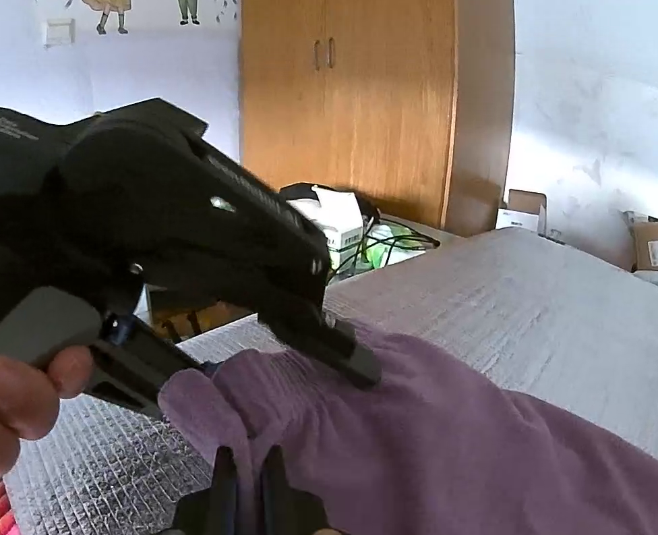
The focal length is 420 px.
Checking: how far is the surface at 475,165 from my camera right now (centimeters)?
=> 117.4cm
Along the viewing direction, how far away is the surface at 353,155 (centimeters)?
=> 120.1cm
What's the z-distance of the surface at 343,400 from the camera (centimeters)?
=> 17.7cm
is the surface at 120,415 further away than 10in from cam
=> No
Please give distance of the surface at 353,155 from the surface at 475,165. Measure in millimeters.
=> 367mm
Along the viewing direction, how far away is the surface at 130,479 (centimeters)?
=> 15.2cm
